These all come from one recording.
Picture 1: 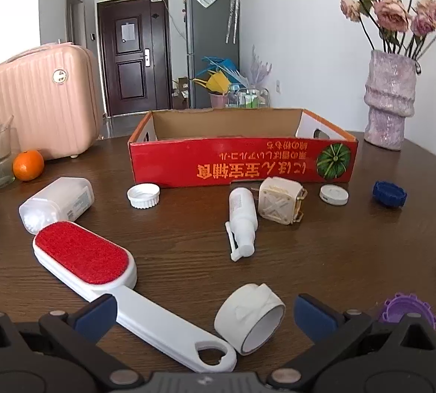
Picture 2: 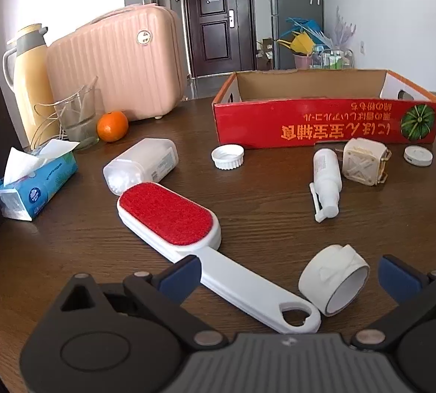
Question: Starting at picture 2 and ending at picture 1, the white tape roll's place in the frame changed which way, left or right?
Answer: left

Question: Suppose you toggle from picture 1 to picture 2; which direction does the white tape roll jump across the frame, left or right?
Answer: right

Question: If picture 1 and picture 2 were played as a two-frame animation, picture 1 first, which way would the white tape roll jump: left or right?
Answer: right

